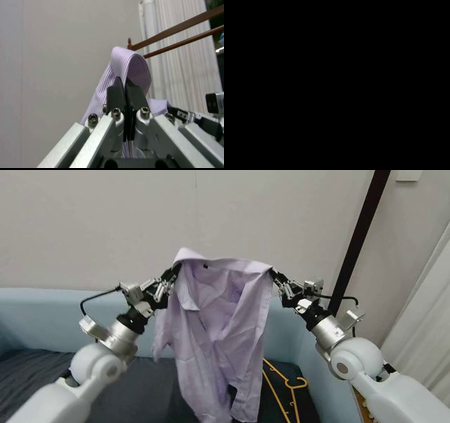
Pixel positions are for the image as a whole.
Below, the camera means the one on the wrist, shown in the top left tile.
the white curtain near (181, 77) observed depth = 48.2 inches
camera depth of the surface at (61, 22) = 25.2 inches
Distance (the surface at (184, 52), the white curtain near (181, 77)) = 8.1 inches
